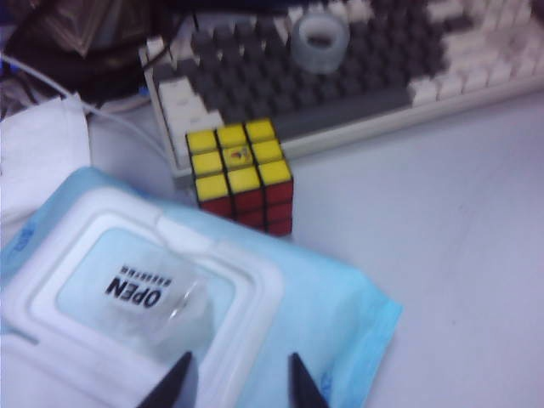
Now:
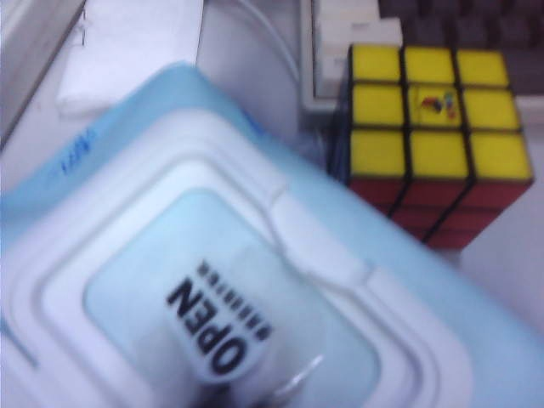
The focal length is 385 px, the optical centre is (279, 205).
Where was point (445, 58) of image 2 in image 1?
[240, 129]
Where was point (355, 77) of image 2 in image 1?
[192, 151]
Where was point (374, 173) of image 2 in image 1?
[212, 197]
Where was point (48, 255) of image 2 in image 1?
[30, 287]
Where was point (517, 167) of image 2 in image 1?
[284, 175]
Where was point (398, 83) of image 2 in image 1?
[216, 148]
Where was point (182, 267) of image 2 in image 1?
[111, 272]
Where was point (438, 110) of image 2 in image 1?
[240, 157]
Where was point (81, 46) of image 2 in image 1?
[1, 175]
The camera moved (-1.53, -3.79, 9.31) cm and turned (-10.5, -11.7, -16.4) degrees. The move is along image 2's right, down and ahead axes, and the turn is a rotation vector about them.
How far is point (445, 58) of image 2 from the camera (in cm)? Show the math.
Match in image 1: (240, 129)
Lens distortion: small
Corrected for the turn = (240, 129) rotated by (10.5, 11.7, 16.4) degrees = (353, 55)
Shift in x = 353 - 445 = -92 px
Pixels from centre = 353 - 279 = 74 px
Depth = (focal length · move right - pixels from centre · move ahead) / shift = (385 · (-1.53) - 74 · 9.31) / (-92) = (-589.05 - 688.94) / (-92) = -1277.99 / (-92) = 13.9 cm
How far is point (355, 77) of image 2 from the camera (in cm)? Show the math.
Match in image 1: (192, 151)
Lens distortion: small
Corrected for the turn = (192, 151) rotated by (10.5, 11.7, 16.4) degrees = (298, 67)
Shift in x = 298 - 355 = -57 px
Pixels from centre = 298 - 279 = 19 px
Depth = (focal length · move right - pixels from centre · move ahead) / shift = (385 · (-1.53) - 19 · 9.31) / (-57) = (-589.05 - 176.89) / (-57) = -765.94 / (-57) = 13.4 cm
